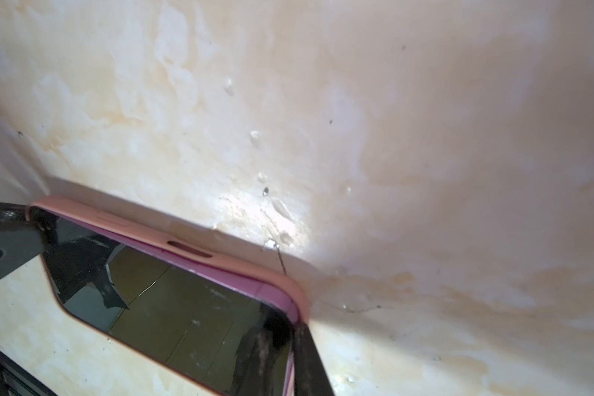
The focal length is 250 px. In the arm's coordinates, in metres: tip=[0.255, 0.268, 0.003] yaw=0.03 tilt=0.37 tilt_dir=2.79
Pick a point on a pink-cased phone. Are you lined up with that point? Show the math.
Pink-cased phone: at (261, 283)
Where the gripper would land: (279, 338)
Gap right in the image ≈ -0.008 m
Gap up in the image ≈ 0.019 m
Image right, in the arm's axes = (cos(yaw), sin(yaw)) = (cos(0.03), sin(0.03)) = (1.000, 0.030)
Image up, in the arm's axes = (-sin(yaw), cos(yaw)) = (-0.030, 1.000)
Move = gap right · image right + gap up · image up = -0.008 · (1.000, 0.030) + 0.019 · (-0.030, 1.000) = (-0.009, 0.019) m
Goal = tip + move = (0.255, 0.268) + (-0.009, 0.019) = (0.246, 0.287) m
Length of the move = √((-0.009)² + 0.019²) = 0.021 m
Lined up (within 0.02 m)? 0.021 ≥ 0.02, so no
